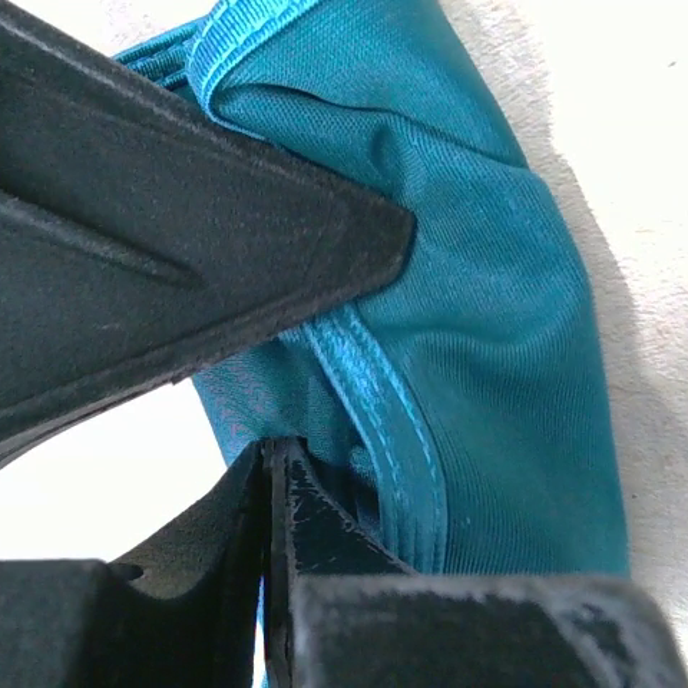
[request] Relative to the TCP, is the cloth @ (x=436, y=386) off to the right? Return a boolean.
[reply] True
